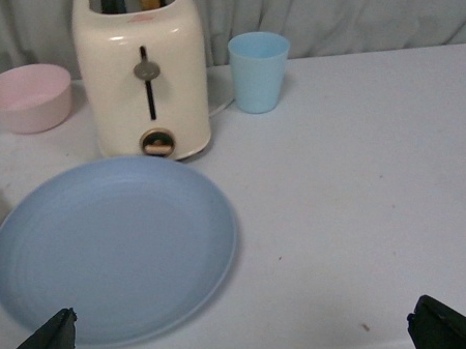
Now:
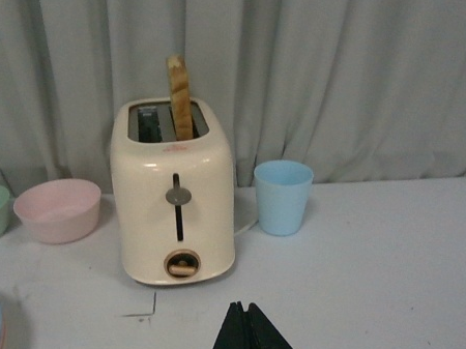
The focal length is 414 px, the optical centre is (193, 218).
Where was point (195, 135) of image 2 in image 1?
[161, 3]
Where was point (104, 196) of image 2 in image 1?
[75, 82]
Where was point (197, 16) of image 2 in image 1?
out of view
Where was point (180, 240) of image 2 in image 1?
[154, 119]
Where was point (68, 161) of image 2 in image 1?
[32, 43]
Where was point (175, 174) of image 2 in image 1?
[142, 47]
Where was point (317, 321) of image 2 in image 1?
[290, 192]
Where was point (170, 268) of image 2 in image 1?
[145, 148]
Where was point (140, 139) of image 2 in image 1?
[103, 11]
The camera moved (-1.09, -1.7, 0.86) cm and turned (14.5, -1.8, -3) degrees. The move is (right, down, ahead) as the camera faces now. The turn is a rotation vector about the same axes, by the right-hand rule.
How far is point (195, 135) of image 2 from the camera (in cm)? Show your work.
In image 1: (161, 3)
Lens distortion: small
Without the rotation = (161, 3) rotated by (-14.5, 1.8, 3) degrees = (184, 122)
Disparity in y = 122 - 135 = -13 px
Pixels from centre = 122 - 218 = -96 px
Depth = (focal length * move down - pixels from centre * move ahead) / disparity = (414 * (-1.7) - (-96) * 0.86) / (-13) = (-703.8 - (-82.56)) / (-13) = -621.24 / (-13) = 47.8 cm
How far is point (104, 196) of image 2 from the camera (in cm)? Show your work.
In image 1: (75, 82)
Lens distortion: small
Without the rotation = (75, 82) rotated by (-14.5, 1.8, 3) degrees = (99, 187)
Disparity in y = 187 - 196 = -9 px, too small to triangulate
Estimated depth: about 67.1 cm
